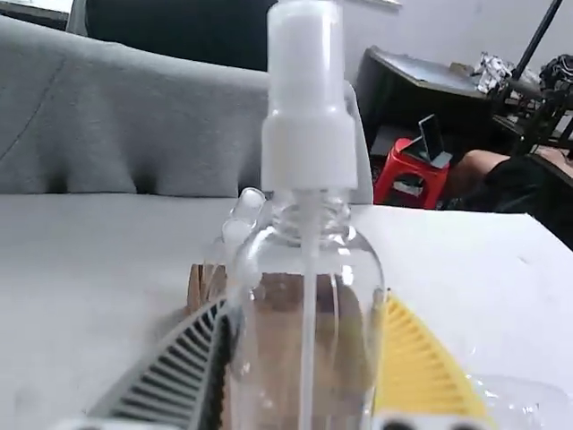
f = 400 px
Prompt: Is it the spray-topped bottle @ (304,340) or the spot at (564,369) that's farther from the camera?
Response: the spot at (564,369)

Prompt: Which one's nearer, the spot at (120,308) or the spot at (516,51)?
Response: the spot at (120,308)

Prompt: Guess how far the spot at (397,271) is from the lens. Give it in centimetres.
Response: ~50.9 cm

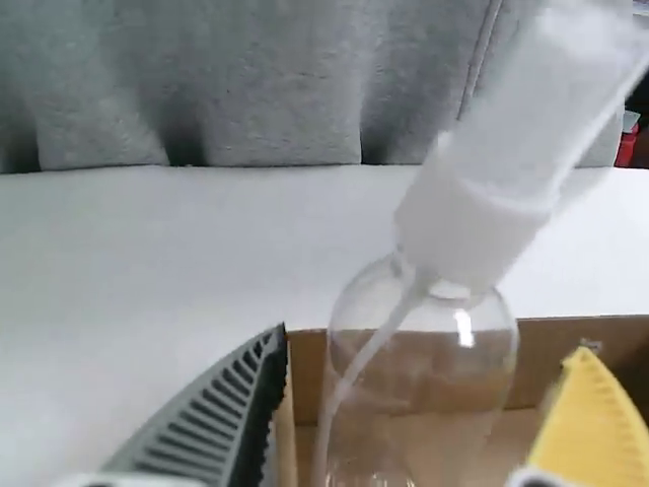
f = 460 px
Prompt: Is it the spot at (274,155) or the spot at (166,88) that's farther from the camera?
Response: the spot at (274,155)

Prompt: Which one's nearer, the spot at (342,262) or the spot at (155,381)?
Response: the spot at (155,381)

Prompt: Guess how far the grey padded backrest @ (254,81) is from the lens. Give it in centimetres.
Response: ~27.9 cm

